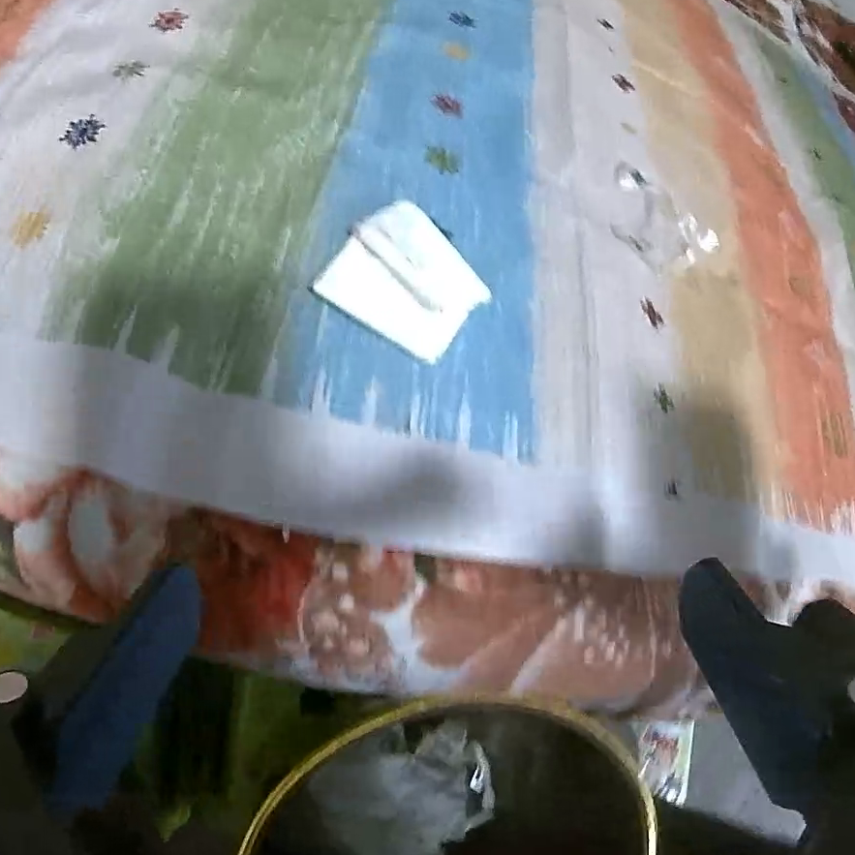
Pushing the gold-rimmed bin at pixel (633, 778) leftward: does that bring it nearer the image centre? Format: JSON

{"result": "yes"}

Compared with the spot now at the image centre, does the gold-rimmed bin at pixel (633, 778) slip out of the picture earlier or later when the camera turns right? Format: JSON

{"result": "later"}

